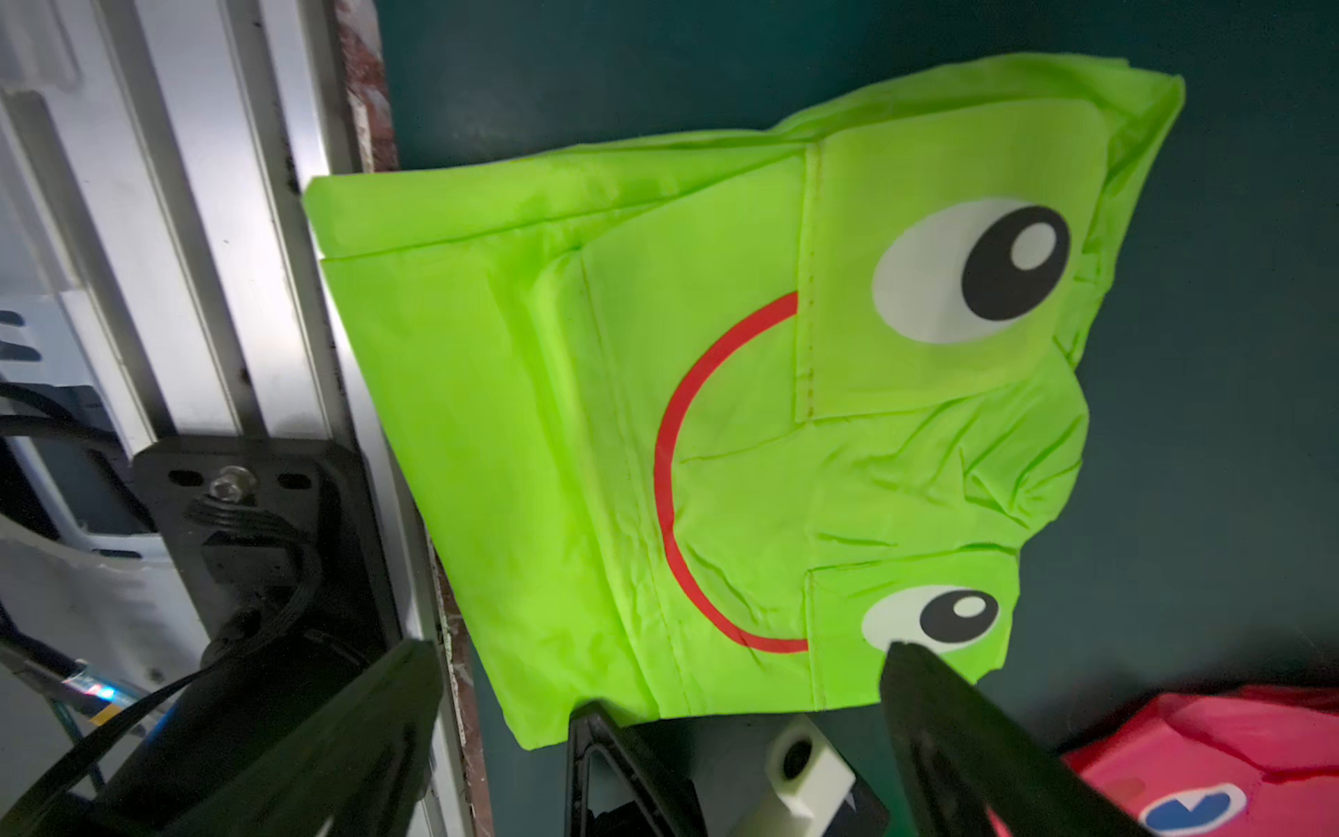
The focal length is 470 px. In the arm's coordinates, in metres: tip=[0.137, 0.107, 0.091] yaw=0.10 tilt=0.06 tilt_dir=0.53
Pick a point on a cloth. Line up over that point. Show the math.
Cloth: pixel (718, 356)
Where the gripper would land: (652, 473)
Offset right in the picture: about 0.020 m
Offset up in the picture: about 0.038 m
Picture right, in the arm's axes = (cos(yaw), sin(yaw)) = (cos(0.10), sin(0.10)) = (0.995, 0.100)
Picture up, in the arm's axes = (-sin(yaw), cos(yaw)) = (-0.100, 0.995)
Move = offset right * picture right + offset up * picture up = 0.020 * (0.995, 0.100) + 0.038 * (-0.100, 0.995) = (0.016, 0.040) m
Goal = tip + move = (0.137, 0.107) + (0.016, 0.040) = (0.153, 0.147) m
Length of the move = sqrt(0.016^2 + 0.040^2) = 0.043 m
Lined up already (within 0.02 m)? 0.043 >= 0.02, so no
